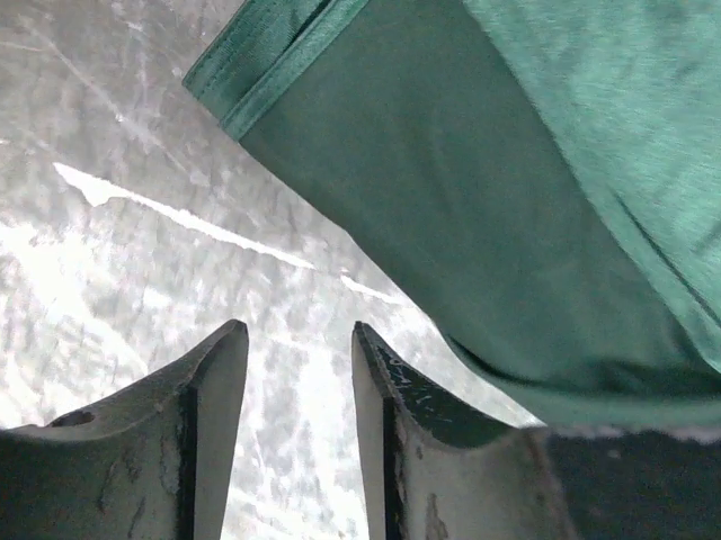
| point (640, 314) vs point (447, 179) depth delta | 0.030 m |
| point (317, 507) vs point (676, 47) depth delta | 0.071 m |
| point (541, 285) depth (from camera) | 0.206 m |
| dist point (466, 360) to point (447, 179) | 0.080 m |
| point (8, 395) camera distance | 0.200 m |
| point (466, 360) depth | 0.216 m |
